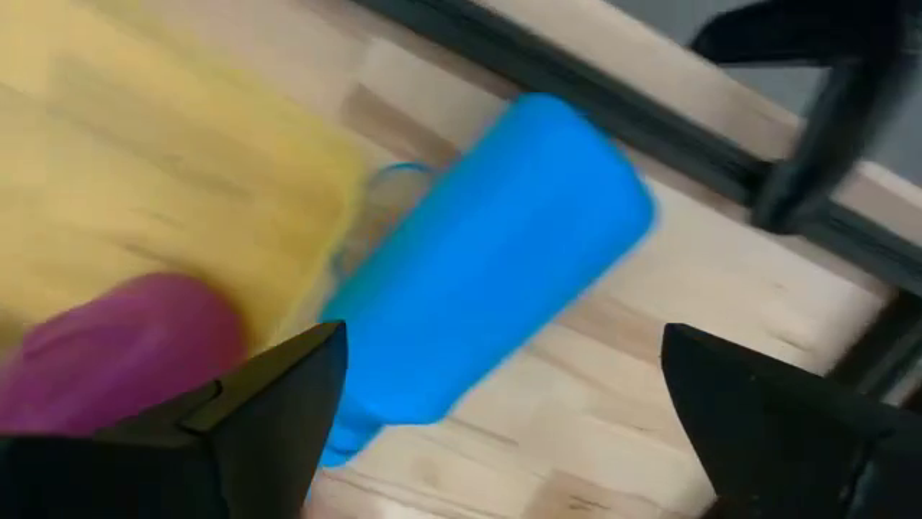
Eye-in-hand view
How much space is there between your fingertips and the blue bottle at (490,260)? 6.8 centimeters
